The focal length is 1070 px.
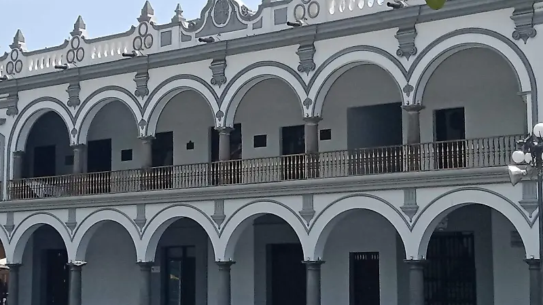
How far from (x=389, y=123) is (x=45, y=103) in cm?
1031

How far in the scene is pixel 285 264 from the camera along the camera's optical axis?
27.6 metres

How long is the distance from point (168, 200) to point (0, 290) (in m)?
12.8

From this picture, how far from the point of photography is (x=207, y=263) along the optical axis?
94.6ft

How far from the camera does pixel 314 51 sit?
24591 millimetres

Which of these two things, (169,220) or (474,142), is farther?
(169,220)

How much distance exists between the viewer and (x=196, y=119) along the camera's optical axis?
29.0 meters

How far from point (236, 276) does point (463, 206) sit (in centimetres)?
719

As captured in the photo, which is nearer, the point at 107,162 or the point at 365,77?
the point at 365,77

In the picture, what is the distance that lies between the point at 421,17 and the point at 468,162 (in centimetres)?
323

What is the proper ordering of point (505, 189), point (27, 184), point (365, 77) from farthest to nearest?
point (27, 184), point (365, 77), point (505, 189)

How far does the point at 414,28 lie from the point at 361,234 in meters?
5.47

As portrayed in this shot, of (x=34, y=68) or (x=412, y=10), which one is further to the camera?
(x=34, y=68)

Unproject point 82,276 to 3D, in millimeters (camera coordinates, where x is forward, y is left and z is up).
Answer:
(31080, 5522, -3637)

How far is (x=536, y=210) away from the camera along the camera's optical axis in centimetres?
2103

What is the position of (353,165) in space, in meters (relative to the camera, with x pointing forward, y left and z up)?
(23.94, -1.81, -0.28)

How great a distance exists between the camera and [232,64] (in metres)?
26.2

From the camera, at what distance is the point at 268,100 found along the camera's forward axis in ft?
89.8

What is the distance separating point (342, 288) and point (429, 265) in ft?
7.80

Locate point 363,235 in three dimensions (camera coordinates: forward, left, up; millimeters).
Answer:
(25776, -2175, -1975)

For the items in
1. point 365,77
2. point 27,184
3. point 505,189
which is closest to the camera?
point 505,189

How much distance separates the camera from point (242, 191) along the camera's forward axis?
2537 centimetres

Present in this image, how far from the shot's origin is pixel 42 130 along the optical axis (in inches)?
1262
